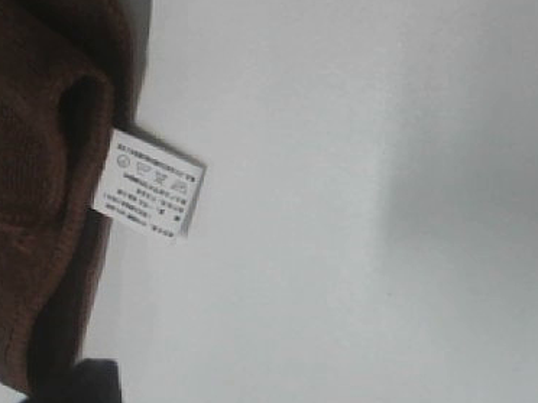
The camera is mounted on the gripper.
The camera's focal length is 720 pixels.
Q1. How wide does the hand have to open to take the tag, in inches?
A1. 1.2

Q2. What is the distance between the camera and the tag, in inches?
A2. 8.4

